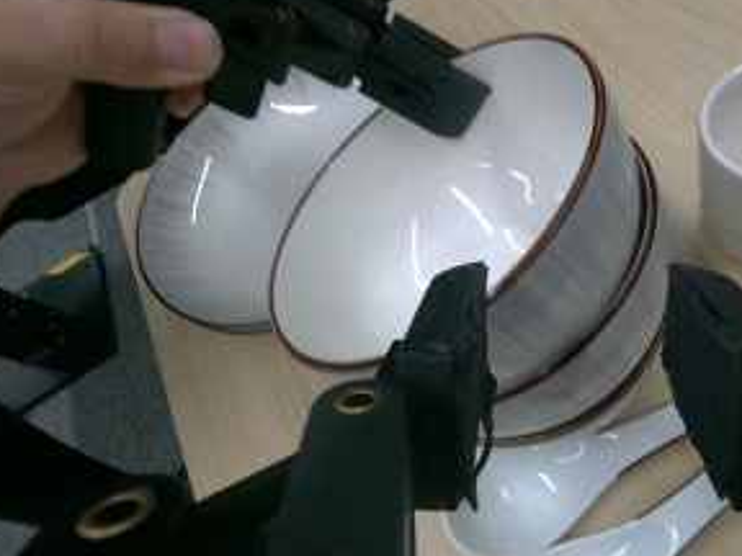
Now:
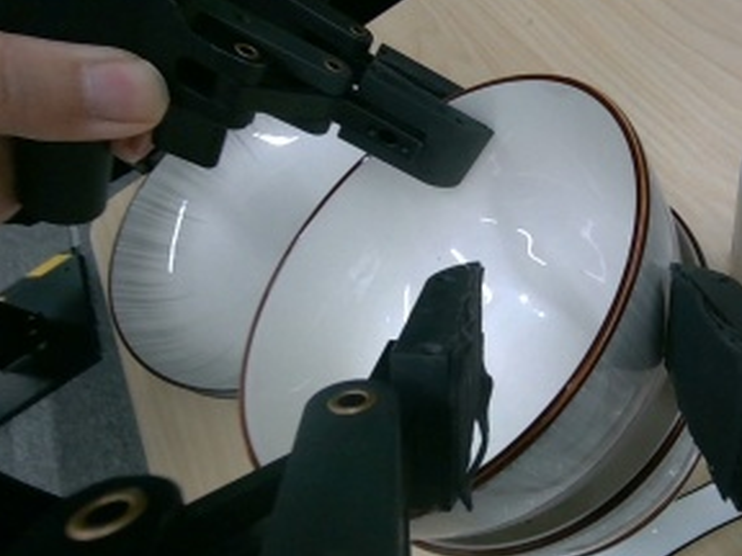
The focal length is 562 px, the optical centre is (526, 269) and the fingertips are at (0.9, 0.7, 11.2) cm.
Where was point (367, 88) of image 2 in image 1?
[384, 49]
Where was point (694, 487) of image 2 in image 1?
[657, 406]
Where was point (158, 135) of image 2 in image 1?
[209, 87]
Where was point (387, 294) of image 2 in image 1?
[397, 231]
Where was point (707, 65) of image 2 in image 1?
[683, 41]
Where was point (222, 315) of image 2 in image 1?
[239, 266]
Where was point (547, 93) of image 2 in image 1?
[538, 54]
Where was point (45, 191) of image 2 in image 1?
[107, 141]
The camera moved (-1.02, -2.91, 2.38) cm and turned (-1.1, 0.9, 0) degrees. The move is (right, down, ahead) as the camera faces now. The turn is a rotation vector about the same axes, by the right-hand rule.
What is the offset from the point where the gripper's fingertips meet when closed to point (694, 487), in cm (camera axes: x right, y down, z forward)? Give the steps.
In image 1: (657, 406)
Lens distortion: small
With the camera's turn undone = (657, 406) rotated by (1.1, -0.9, 0) degrees = (647, 394)
Disparity in y = 394 - 487 = -93 px
Pixels from centre = 394 - 269 = 125 px
Depth = (focal length * move down - pixels from centre * move ahead) / disparity = (562 * (-2.91) - 125 * 2.38) / (-93) = (-1635.42 - 297.5) / (-93) = -1932.92 / (-93) = 20.8 cm
Right of the camera = (x - centre x) * depth / focal length = (694 - 526) * 20.8 / 562 = 6.2 cm
Down from the camera = (y - centre y) * depth / focal length = (487 - 269) * 20.8 / 562 = 8.1 cm
Offset = (right, down, depth) - fingertips = (6.2, 8.1, 20.8) - (0.9, 0.7, 11.2) = (5.3, 7.4, 9.6) cm
Would the fingertips close on that exact spot? no
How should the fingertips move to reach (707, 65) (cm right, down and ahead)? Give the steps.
In image 1: (683, 41)
Lens distortion: small
With the camera's turn undone = (683, 41) rotated by (1.1, -0.9, 0) degrees = (675, 29)
Disparity in y = 29 - 65 = -36 px
Pixels from centre = 29 - 269 = -240 px
Depth = (focal length * move down - pixels from centre * move ahead) / disparity = (562 * (-2.91) - (-240) * 2.38) / (-36) = (-1635.42 - (-571.2)) / (-36) = -1064.22 / (-36) = 29.6 cm
Right of the camera = (x - centre x) * depth / focal length = (707 - 526) * 29.6 / 562 = 9.5 cm
Down from the camera = (y - centre y) * depth / focal length = (65 - 269) * 29.6 / 562 = -10.7 cm
Offset = (right, down, depth) - fingertips = (9.5, -10.7, 29.6) - (0.9, 0.7, 11.2) = (8.6, -11.4, 18.4) cm
Would the fingertips close on that exact spot? no
